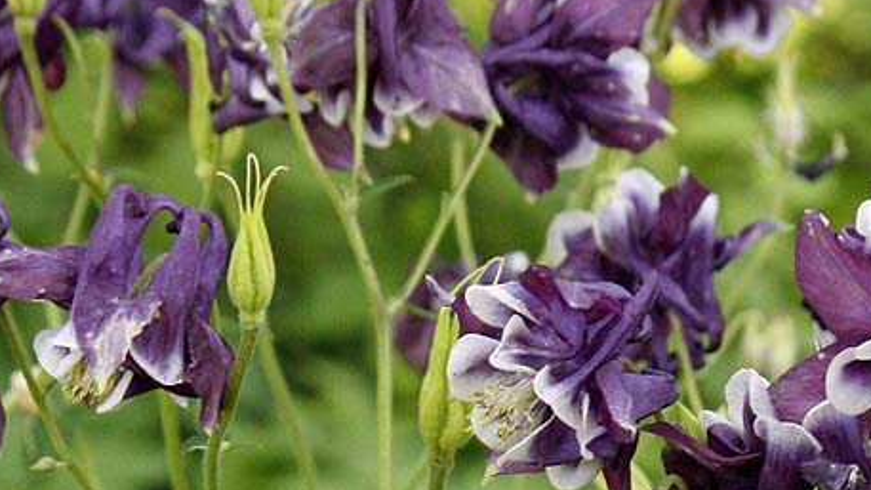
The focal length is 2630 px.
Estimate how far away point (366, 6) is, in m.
0.460
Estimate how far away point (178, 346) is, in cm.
38.9
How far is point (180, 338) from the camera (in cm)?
38.9
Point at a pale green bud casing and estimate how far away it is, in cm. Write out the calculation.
Pixel: (252, 245)
Opposite edges: (250, 321), (254, 155)
Size in pixels = √((254 − 250)² + (321 − 155)²) = 166 px
Real size ≈ 2.5 cm
Depth = focal length × real size / size in pixels = 2630 × 2.5 / 166 = 39.6 cm
